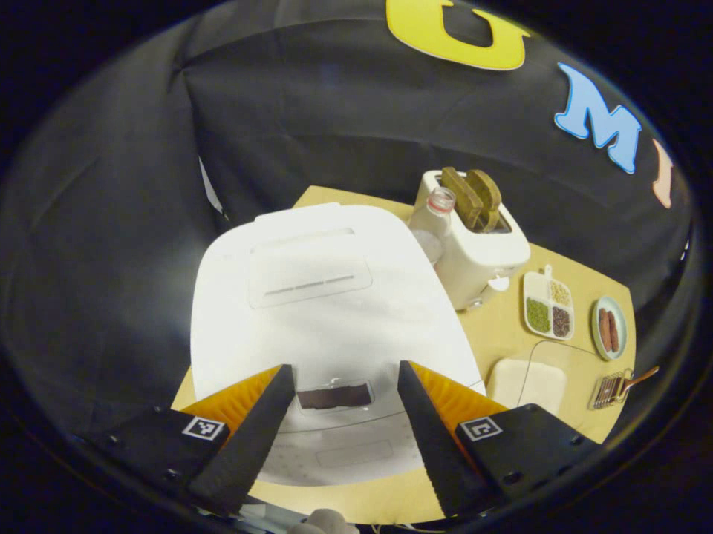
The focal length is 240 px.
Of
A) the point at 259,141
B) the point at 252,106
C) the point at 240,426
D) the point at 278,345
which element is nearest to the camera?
the point at 240,426

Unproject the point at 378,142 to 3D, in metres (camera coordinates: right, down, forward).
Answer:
(0.057, -0.345, 0.505)

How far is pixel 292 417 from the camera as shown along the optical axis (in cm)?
13.9

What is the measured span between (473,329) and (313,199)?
52.6 cm

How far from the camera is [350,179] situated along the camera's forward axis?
61.4 centimetres

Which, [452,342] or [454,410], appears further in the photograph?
[452,342]

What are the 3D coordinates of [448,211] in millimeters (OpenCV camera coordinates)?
(123, -85, 290)

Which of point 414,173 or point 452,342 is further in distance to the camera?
point 414,173

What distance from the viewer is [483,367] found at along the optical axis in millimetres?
371

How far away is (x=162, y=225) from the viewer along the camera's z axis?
53.0 cm

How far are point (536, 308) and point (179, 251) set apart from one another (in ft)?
3.455

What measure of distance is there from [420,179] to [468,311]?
39.5 cm

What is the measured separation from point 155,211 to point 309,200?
1.545 feet

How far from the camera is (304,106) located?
43.2 cm

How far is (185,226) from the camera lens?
24.51 inches

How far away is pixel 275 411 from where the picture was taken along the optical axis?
105mm

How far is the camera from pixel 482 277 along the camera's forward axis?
31.4 cm

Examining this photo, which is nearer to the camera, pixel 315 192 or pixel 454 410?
pixel 454 410

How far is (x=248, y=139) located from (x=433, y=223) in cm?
56.4

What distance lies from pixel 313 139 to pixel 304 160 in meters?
0.080

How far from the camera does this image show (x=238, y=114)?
1.471 feet

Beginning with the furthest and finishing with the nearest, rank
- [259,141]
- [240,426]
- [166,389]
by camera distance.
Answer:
[166,389] → [259,141] → [240,426]

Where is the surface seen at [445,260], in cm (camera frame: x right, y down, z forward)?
(13.9, -1.2, 35.0)
